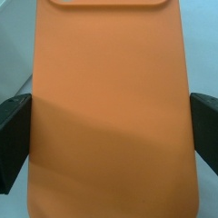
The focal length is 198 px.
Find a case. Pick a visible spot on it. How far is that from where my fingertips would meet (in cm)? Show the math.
Where the fingertips would meet: pixel (111, 120), depth ≈ 11.2 cm
Case: pixel (108, 91), depth ≈ 8.9 cm
Ahead = object depth - fingertip depth = 8.9 - 11.2 = -2.3 cm
Right of the fingertips ≈ -0.3 cm
Down from the fingertips ≈ -1.4 cm
Total distance = √(ahead² + right² + down²) = √((-2.3)² + (-0.3)² + (-1.4)²) = 2.7 cm
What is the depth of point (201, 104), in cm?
8.3
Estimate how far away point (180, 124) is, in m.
0.09
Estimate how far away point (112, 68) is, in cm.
9.0
